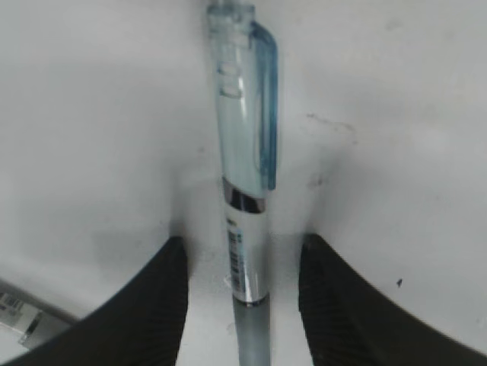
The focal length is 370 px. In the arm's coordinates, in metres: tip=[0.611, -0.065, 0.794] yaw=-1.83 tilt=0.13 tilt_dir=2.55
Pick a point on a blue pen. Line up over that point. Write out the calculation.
Blue pen: at (245, 207)
Spot straight below the gripper: (241, 246)
Offset right in the picture ≈ 0.001 m
Offset up in the picture ≈ 0.023 m
Picture right, in the arm's axes = (cos(yaw), sin(yaw)) = (cos(-1.83), sin(-1.83)) = (-0.256, -0.967)
Picture up, in the arm's axes = (-sin(yaw), cos(yaw)) = (0.967, -0.256)
Move = offset right × picture right + offset up × picture up = 0.001 × (-0.256, -0.967) + 0.023 × (0.967, -0.256) = (0.022, -0.007) m
Goal = tip + move = (0.611, -0.065) + (0.022, -0.007) = (0.633, -0.072) m
Length of the move = √(0.022² + (-0.007)²) = 0.023 m
Lined up already (within 0.02 m)? 0.023 ≥ 0.02, so no
